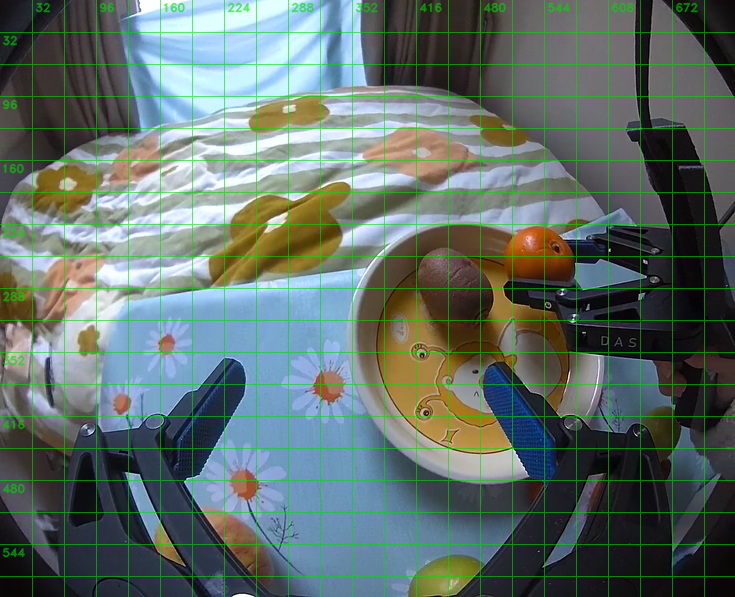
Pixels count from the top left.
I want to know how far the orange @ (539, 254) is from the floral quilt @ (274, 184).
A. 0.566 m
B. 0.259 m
A.
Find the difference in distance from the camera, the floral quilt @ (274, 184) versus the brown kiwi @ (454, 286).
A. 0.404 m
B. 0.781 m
A.
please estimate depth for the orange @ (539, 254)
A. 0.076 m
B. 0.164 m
B.
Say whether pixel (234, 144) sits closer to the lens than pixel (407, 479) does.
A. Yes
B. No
B.
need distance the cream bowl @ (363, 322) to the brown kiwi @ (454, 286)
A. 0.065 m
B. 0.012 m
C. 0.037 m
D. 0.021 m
A.
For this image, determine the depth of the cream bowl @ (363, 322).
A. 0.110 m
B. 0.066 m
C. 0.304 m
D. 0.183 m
D.
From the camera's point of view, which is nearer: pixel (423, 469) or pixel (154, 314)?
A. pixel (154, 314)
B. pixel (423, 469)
B.
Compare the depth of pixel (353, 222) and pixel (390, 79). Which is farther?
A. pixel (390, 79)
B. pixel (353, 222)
A.
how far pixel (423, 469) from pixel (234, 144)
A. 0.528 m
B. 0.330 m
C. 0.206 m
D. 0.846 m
D.
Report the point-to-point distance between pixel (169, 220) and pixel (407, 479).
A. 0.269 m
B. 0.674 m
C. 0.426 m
B.
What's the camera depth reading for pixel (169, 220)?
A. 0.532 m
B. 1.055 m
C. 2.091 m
A.
